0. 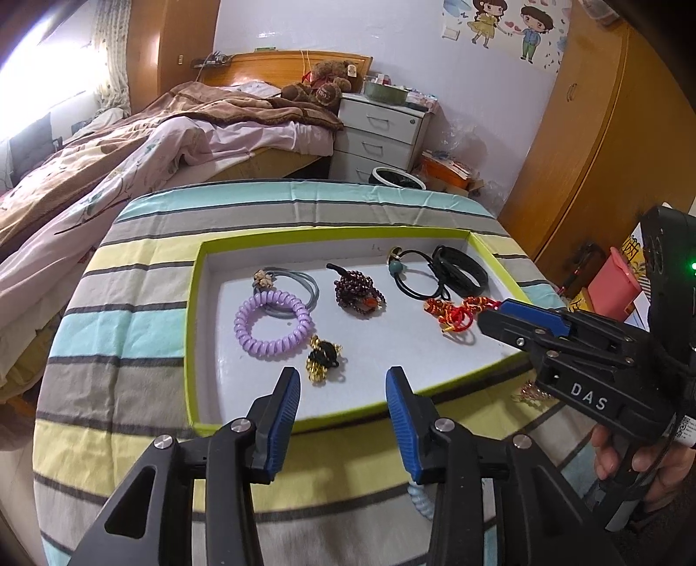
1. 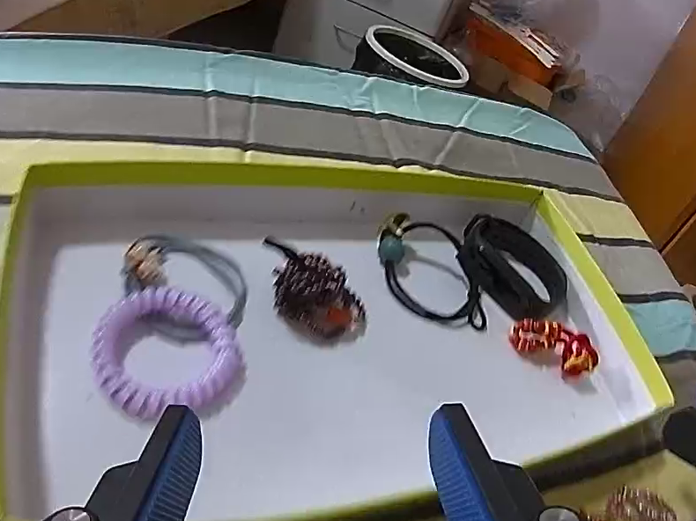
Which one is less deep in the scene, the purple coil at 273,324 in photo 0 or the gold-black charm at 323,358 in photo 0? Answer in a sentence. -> Between the purple coil at 273,324 in photo 0 and the gold-black charm at 323,358 in photo 0, the one closer to the camera is the gold-black charm.
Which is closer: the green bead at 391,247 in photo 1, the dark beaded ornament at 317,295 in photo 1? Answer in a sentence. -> Between the green bead at 391,247 in photo 1 and the dark beaded ornament at 317,295 in photo 1, the lens is nearest to the dark beaded ornament.
